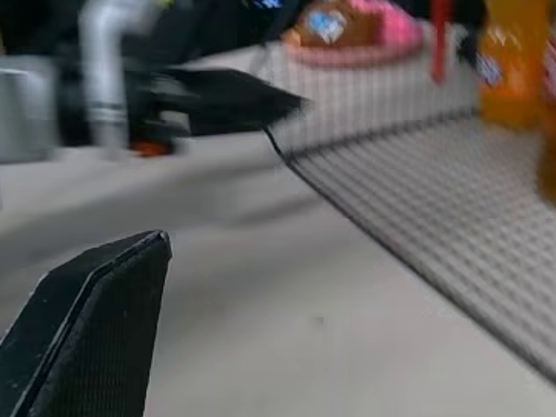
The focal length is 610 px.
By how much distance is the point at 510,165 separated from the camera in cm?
42.9

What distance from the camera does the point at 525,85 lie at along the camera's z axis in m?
0.455

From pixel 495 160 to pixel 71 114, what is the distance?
290 millimetres

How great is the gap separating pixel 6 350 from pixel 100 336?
1.1cm

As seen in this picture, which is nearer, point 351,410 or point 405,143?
point 351,410

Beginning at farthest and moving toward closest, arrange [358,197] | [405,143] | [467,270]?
[405,143], [358,197], [467,270]

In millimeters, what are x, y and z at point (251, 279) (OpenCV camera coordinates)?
(-14, 39, 345)

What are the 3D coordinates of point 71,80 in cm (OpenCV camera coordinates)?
(-11.4, -7.1, 34.4)

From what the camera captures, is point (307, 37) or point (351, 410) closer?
point (351, 410)

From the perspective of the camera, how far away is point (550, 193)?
14.60 inches

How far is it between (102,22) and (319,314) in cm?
19.4

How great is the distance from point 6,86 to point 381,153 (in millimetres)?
271

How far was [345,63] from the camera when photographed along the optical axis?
0.704 metres

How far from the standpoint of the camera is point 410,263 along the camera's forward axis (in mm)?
339

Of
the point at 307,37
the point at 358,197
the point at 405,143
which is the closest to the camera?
the point at 358,197

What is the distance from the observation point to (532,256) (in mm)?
330

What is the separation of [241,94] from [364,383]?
0.187 metres

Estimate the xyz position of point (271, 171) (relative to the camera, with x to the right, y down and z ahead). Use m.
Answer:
(-0.004, -0.029, 0.477)

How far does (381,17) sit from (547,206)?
1.378ft

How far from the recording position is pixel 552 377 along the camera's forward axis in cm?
25.0

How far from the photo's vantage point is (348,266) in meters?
0.345

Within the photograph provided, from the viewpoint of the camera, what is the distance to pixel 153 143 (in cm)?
36.4
